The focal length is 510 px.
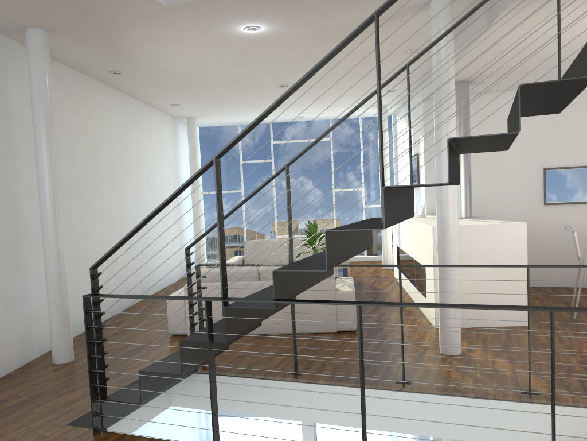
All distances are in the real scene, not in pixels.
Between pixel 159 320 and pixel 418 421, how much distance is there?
2.87 meters

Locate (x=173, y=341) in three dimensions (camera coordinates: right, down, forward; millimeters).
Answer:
(-988, 888, 4181)

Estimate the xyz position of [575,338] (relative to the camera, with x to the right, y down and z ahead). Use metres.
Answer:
(2.08, 0.77, 3.75)

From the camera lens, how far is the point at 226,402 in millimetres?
3389

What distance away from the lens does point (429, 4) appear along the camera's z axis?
3472 millimetres

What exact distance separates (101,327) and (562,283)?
16.5ft

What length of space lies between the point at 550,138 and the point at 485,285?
2.38 metres

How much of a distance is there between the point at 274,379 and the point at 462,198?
290 cm

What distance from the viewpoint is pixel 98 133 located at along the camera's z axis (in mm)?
5119

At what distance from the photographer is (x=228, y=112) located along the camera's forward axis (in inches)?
291

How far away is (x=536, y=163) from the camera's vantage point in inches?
222

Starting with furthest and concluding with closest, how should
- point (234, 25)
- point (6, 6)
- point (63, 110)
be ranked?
point (63, 110) → point (234, 25) → point (6, 6)

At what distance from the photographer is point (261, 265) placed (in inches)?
129

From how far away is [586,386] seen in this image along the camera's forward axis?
2.86 metres

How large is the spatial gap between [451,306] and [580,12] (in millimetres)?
2425

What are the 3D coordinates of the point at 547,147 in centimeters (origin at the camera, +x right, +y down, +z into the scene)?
(278, -94, 558)

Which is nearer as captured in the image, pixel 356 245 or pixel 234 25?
pixel 356 245

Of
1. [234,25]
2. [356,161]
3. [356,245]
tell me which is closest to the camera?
[356,245]

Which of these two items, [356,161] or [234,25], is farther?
[356,161]

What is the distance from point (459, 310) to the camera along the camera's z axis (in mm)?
3502

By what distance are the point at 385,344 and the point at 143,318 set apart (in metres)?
2.52

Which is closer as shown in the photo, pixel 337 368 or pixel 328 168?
pixel 337 368

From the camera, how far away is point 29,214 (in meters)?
3.90
